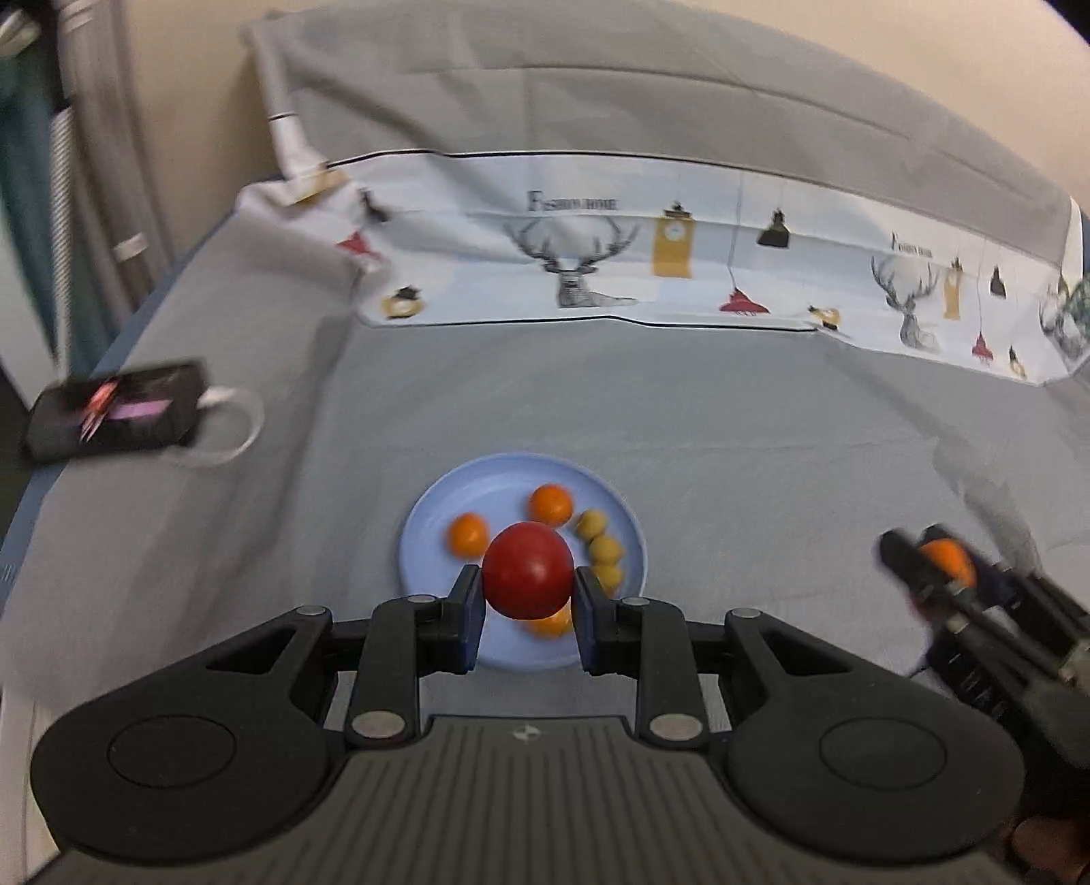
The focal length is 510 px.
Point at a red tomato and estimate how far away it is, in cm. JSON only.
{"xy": [528, 570], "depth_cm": 13.7}
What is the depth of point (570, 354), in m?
0.585
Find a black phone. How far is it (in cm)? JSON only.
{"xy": [134, 410], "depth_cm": 26.5}
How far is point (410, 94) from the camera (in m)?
0.513
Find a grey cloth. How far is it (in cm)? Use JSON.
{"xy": [652, 78], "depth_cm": 52.0}
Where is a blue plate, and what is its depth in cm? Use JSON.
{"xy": [494, 487], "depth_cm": 44.5}
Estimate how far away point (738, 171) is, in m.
0.596
